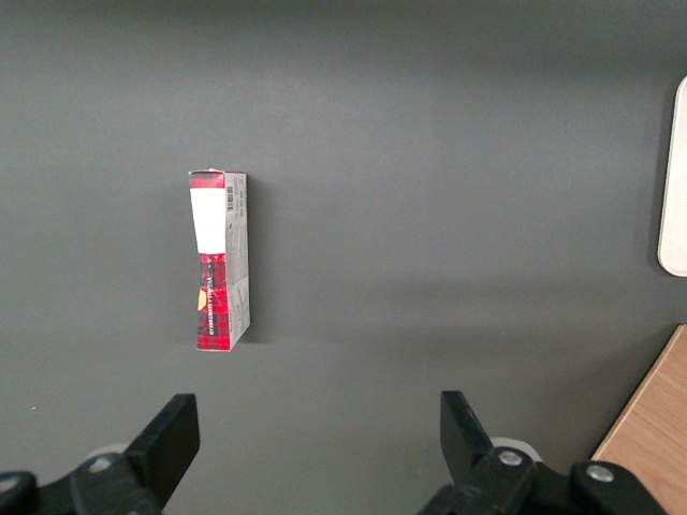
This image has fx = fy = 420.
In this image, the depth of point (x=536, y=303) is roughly 56 cm.
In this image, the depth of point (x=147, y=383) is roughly 59 cm.
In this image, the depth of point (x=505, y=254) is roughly 55 cm.
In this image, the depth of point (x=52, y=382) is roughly 59 cm.
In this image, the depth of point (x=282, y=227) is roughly 55 cm.
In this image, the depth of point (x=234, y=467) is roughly 61 cm.
